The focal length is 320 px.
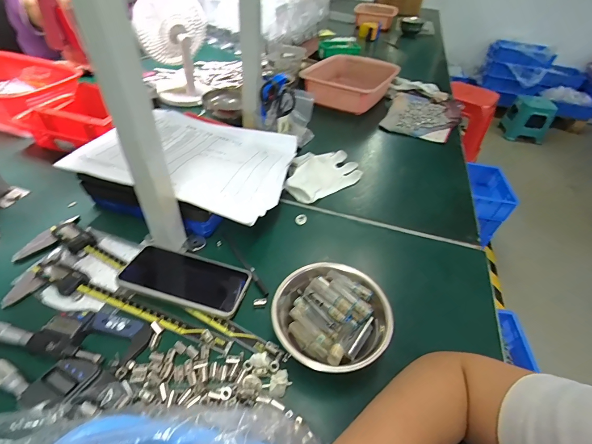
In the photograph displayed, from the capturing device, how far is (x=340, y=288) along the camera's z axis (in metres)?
0.370

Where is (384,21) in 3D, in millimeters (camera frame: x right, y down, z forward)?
(470, -1070, 1675)

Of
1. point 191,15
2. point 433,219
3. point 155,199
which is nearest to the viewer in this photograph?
point 155,199

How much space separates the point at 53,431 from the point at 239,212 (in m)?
0.271

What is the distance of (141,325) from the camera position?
1.173 ft

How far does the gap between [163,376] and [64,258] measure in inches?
8.99

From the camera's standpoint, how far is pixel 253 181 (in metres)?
0.468

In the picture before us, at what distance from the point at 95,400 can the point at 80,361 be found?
0.045 m

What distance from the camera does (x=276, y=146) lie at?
22.81 inches

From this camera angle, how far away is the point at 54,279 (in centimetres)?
39.4

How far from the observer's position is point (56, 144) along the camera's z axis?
59.3 cm

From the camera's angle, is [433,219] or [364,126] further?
[364,126]

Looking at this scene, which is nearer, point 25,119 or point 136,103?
point 136,103

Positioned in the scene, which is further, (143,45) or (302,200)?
(143,45)

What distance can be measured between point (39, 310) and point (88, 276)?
6.3 cm

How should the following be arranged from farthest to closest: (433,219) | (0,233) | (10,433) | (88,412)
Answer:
(433,219)
(0,233)
(88,412)
(10,433)

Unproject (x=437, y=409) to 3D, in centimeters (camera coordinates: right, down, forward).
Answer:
(10.9, 14.4, 24.0)

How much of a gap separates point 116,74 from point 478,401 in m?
0.411

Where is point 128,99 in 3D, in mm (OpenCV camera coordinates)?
(-157, -115, 299)

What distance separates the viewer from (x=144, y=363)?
1.101 ft

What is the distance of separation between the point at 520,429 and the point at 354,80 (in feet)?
3.386

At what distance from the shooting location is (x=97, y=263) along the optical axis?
1.388ft

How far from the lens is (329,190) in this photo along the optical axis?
1.851ft
